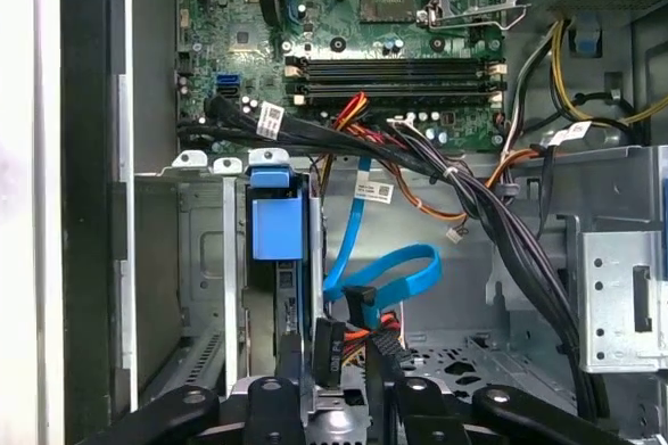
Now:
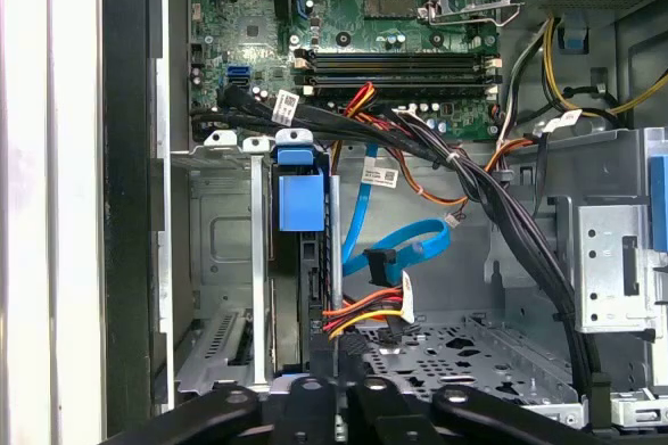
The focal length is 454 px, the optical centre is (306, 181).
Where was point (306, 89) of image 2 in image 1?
[297, 98]
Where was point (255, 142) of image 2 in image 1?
[227, 163]
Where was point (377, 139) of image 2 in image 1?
[369, 153]
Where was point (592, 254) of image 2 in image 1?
[598, 285]
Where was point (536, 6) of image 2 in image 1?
[544, 7]
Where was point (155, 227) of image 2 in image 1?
[117, 254]
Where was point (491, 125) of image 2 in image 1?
[495, 135]
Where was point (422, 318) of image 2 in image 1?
[423, 337]
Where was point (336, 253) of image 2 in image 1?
[316, 281]
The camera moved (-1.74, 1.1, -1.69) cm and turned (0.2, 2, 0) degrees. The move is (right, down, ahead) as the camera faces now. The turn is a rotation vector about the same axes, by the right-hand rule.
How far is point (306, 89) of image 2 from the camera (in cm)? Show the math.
Match in image 1: (297, 98)
Lens distortion: small
Corrected for the turn = (297, 98) rotated by (-0.2, -2, 0) degrees = (281, 100)
Shift in x = 281 - 306 = -25 px
Pixels from centre = 281 - 306 = -25 px
Depth = (focal length * move right - pixels from centre * move ahead) / shift = (454 * (-1.74) - (-25) * (-1.69)) / (-25) = (-789.96 - 42.25) / (-25) = -832.21 / (-25) = 33.3 cm
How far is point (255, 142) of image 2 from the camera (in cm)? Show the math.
Match in image 1: (227, 163)
Lens distortion: small
Corrected for the turn = (227, 163) rotated by (-0.2, -2, 0) degrees = (211, 164)
Shift in x = 211 - 255 = -44 px
Pixels from centre = 211 - 306 = -95 px
Depth = (focal length * move right - pixels from centre * move ahead) / shift = (454 * (-1.74) - (-95) * (-1.69)) / (-44) = (-789.96 - 160.55) / (-44) = -950.51 / (-44) = 21.6 cm
